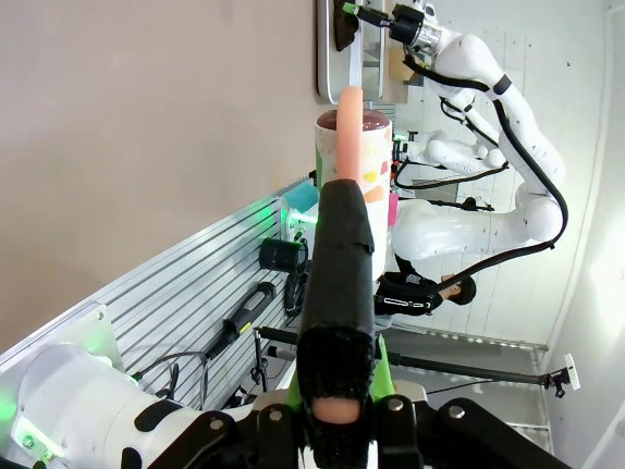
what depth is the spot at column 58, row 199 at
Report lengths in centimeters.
The depth is 26.0 cm.
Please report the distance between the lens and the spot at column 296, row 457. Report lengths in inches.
Depth: 3.3 in.
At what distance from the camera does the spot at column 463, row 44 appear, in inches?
The spot at column 463, row 44 sits about 27.8 in away.
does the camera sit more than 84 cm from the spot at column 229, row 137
No
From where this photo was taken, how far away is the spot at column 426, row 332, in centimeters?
Estimated at 458.0 cm.
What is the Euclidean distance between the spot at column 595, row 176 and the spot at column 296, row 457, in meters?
About 4.310 m apart.
